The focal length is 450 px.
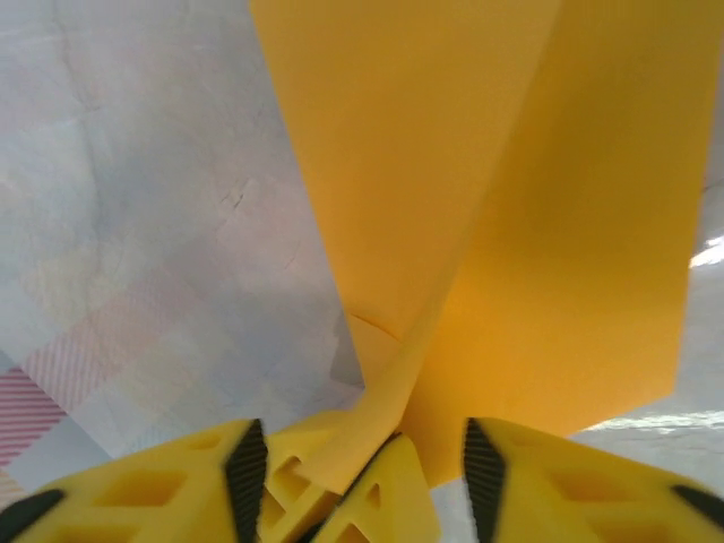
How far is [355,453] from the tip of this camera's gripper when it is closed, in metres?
0.03

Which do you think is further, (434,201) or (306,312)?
(306,312)

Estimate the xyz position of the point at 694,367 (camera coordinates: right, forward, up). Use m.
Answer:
(0.080, 0.105, -0.022)

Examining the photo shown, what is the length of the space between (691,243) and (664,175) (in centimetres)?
1.6

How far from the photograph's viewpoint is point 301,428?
0.14m

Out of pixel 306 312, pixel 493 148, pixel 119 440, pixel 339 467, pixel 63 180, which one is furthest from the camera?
pixel 119 440

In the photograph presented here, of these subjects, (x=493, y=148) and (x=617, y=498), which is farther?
(x=493, y=148)

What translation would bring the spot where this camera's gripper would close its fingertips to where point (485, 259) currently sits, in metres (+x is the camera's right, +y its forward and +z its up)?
(0.032, 0.022, 0.039)

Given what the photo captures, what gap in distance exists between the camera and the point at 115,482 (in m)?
0.07

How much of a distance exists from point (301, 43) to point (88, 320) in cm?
27.0

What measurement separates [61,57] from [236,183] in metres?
0.08

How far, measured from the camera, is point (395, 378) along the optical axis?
138 mm

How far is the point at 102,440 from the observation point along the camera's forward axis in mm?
508

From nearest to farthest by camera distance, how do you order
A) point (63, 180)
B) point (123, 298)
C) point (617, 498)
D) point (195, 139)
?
point (617, 498)
point (195, 139)
point (63, 180)
point (123, 298)

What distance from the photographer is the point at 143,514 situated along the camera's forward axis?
0.189 ft

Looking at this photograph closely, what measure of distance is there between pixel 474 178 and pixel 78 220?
0.20m

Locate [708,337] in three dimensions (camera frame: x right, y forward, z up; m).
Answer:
(0.079, 0.099, -0.015)

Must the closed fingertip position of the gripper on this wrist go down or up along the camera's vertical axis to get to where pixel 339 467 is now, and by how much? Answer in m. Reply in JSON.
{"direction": "down", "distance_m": 0.019}

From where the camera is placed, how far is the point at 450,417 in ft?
0.50

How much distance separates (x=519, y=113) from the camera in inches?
3.63

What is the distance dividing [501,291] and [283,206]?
0.235 feet

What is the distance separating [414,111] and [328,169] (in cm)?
3.2

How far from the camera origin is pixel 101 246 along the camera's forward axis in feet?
0.74

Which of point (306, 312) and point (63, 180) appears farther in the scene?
point (63, 180)

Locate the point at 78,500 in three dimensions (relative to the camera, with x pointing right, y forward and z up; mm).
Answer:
(-38, 61, -31)

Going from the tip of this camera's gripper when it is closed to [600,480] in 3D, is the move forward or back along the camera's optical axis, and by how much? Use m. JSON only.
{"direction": "back", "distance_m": 0.025}

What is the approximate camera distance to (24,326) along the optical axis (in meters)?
0.39
